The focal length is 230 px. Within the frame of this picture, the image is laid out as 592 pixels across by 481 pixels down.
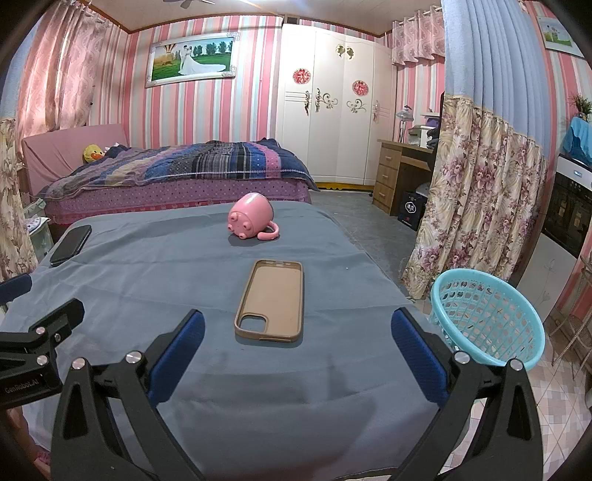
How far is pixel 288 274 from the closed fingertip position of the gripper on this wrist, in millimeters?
206

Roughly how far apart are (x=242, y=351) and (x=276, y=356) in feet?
0.119

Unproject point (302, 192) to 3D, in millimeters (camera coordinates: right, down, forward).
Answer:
(32, -293, 1300)

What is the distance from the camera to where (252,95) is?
8.536 feet

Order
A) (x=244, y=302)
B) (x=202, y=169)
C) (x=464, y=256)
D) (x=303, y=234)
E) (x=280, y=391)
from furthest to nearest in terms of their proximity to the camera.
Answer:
(x=202, y=169) > (x=464, y=256) > (x=303, y=234) > (x=244, y=302) > (x=280, y=391)

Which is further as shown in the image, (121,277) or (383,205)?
(383,205)

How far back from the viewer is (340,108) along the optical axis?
2.371m

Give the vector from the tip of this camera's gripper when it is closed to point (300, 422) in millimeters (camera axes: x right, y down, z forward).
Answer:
(2, 116, 20)

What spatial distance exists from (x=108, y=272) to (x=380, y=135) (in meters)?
3.086

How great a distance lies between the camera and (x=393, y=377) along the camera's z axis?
0.619ft

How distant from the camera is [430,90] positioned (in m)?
1.826

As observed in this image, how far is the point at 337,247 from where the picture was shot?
16.10 inches

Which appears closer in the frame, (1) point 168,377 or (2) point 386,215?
(1) point 168,377

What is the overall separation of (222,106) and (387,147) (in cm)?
219.2

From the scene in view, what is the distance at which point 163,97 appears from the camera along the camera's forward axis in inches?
90.17

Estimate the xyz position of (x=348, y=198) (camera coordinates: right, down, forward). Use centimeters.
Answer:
(59.4, -51.4, 254.3)

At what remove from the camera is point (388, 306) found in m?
0.280

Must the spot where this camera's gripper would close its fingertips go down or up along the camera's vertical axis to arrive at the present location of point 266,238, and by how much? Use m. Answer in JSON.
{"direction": "up", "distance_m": 0.045}

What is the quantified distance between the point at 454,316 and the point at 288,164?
115.6 cm

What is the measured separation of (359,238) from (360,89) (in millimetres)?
2015

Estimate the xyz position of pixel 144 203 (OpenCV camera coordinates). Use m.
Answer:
(-0.916, -0.236, 1.139)

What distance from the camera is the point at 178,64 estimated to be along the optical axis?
2093mm

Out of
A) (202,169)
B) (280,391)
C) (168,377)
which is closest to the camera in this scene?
(168,377)

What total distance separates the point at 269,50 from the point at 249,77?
508 millimetres

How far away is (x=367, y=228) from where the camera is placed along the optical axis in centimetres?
180.9

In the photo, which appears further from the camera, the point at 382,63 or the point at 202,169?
the point at 382,63

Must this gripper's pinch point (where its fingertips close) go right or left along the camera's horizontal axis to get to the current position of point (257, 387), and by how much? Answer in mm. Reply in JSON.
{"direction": "left", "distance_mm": 37}
